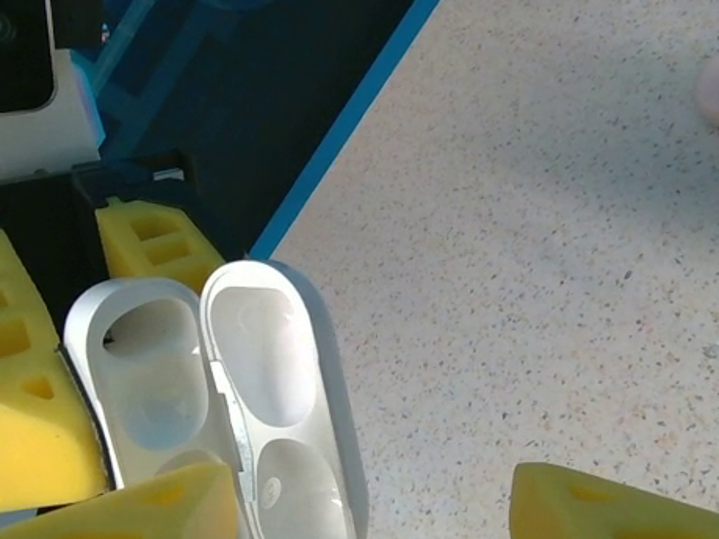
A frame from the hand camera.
Compute the depth of the spot at pixel (54, 456) in camera coordinates. Measure in millimeters. Leave out the unit.
101
In this picture, how far from the camera is the spot at pixel (74, 439), in millimeters? Leave out the unit.
99
The spot at pixel (19, 66) — depth, in millimeters? Leave out the unit.
146
How far does the spot at pixel (74, 439) sit from the spot at pixel (304, 130), in millimeters? Leave out the unit.
654
Is it more than 1000 mm from the camera to the spot at pixel (336, 237)? Return a boolean.
false
Estimate the distance between the camera and the spot at pixel (525, 398). Measure in millimeters. Leave out the unit.
350
closer one? the spot at pixel (304, 130) / the spot at pixel (621, 295)
spot at pixel (621, 295)
Estimate the true distance between the spot at pixel (525, 398) and the spot at pixel (19, 66). Measure in millimeters. Leave out the unit.
297
